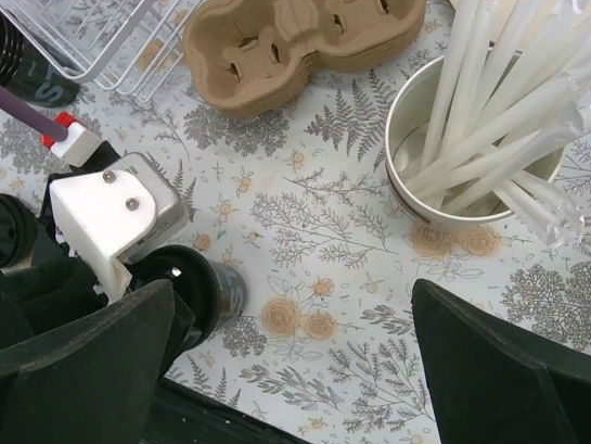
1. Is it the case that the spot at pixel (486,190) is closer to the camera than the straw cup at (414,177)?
yes
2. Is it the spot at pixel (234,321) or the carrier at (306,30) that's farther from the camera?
the spot at pixel (234,321)
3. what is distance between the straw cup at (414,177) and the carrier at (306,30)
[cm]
15.4 cm
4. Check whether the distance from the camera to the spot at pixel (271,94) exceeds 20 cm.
yes
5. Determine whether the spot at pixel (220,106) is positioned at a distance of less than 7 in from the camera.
no
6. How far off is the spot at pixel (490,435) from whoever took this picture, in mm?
88 mm
